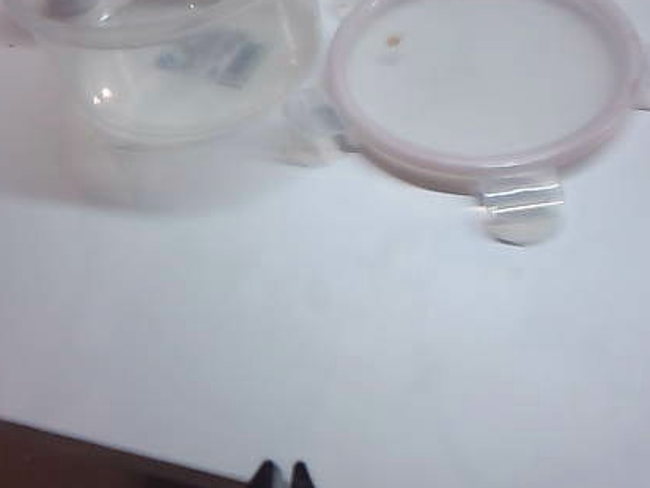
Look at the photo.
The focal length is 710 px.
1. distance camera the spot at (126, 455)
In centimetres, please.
28.0
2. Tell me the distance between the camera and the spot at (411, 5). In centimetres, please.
39.5
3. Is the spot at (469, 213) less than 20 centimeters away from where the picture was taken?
no
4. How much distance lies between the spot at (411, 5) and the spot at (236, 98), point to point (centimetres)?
11.3
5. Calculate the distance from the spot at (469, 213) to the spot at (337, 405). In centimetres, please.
10.3
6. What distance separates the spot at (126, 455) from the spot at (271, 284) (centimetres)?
8.6
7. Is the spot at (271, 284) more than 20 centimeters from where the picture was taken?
yes
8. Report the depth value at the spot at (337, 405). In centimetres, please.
27.6
